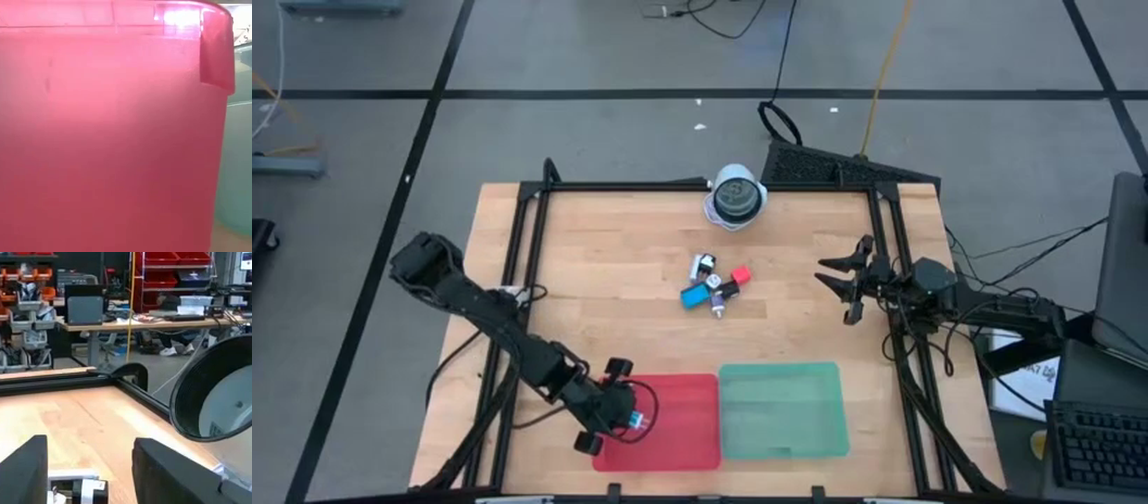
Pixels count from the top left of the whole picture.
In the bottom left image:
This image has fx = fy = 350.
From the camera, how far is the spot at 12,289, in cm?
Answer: 219.8 cm
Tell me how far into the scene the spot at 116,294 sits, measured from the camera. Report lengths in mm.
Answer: 2825 mm
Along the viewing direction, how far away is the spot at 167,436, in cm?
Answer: 57.7 cm
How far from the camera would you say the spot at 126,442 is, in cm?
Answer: 54.6 cm
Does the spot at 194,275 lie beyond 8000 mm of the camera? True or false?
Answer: false
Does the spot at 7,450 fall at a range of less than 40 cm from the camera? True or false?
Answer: false
